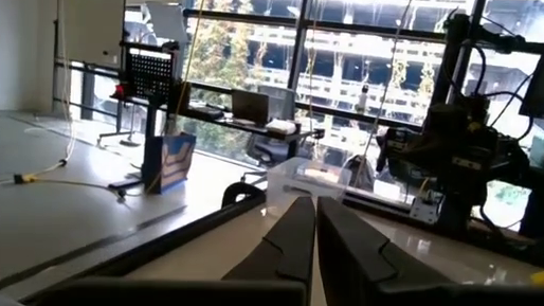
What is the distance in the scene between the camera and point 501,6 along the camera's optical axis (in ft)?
7.780

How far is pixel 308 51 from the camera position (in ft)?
9.592

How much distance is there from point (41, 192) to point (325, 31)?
2.571 meters

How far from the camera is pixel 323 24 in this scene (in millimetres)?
2840

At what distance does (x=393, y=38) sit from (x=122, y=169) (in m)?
2.688

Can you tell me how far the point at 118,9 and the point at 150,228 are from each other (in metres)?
2.206

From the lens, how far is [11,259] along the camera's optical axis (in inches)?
70.15

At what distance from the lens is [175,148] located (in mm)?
3140

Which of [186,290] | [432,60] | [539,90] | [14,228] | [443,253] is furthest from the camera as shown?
[432,60]

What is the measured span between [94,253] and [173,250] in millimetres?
1769

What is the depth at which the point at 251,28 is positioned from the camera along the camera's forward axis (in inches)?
123.06

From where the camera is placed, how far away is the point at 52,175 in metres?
2.906

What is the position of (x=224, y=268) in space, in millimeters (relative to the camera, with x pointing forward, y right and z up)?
(450, -62, -152)

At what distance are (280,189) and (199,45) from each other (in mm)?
3004

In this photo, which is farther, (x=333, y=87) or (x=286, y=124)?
(x=333, y=87)

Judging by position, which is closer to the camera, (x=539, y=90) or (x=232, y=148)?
(x=539, y=90)

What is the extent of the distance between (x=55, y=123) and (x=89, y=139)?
65.2 centimetres

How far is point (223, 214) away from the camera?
0.583 metres

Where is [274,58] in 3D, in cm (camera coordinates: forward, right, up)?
(306.4, 2.3, 84.1)

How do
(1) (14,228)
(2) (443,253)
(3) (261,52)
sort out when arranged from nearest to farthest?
(2) (443,253), (1) (14,228), (3) (261,52)

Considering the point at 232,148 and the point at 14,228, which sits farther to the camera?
the point at 232,148

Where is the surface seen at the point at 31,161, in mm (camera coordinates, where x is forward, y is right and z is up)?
(3078, -2171, -77)

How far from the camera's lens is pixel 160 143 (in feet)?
9.942
